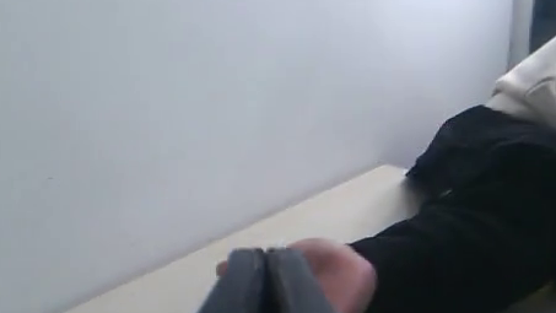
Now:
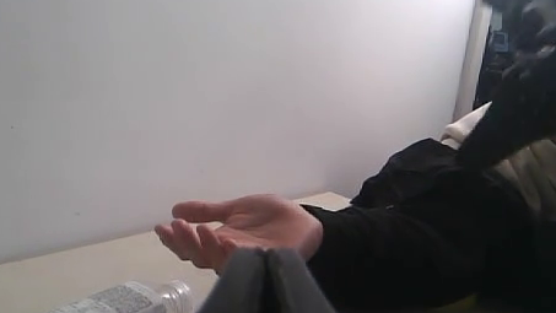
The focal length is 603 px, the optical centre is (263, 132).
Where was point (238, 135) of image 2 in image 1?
[279, 124]
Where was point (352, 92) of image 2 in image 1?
[396, 53]
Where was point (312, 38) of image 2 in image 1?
[344, 7]
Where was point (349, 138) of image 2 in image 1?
[397, 100]
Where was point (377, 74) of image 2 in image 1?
[420, 27]
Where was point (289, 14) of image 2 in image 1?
out of view
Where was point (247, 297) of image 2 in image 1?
on the gripper
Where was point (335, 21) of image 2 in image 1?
out of view
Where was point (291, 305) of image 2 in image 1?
on the gripper
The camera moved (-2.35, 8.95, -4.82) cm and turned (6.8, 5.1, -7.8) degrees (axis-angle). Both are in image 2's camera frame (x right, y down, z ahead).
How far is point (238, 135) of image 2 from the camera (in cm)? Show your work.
Match in image 1: (279, 124)
Lens distortion: small
Corrected for the turn = (279, 124) rotated by (-6.8, -5.1, 7.8) degrees = (221, 194)
Disparity in y = 194 − 135 = 59 px
Pixels from centre = 194 − 132 = 62 px
Depth = (focal length × move down − pixels from centre × move ahead) / disparity = (603 × 8.95 − 62 × (-4.82)) / 59 = (5396.85 − (-298.84)) / 59 = 5695.69 / 59 = 96.5 cm
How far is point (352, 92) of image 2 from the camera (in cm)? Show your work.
Match in image 1: (396, 53)
Lens distortion: small
Corrected for the turn = (396, 53) rotated by (-6.8, -5.1, 7.8) degrees = (344, 140)
Disparity in y = 140 − 92 = 48 px
Pixels from centre = 140 − 132 = 8 px
Depth = (focal length × move down − pixels from centre × move ahead) / disparity = (603 × 8.95 − 8 × (-4.82)) / 48 = (5396.85 − (-38.56)) / 48 = 5435.41 / 48 = 113.2 cm
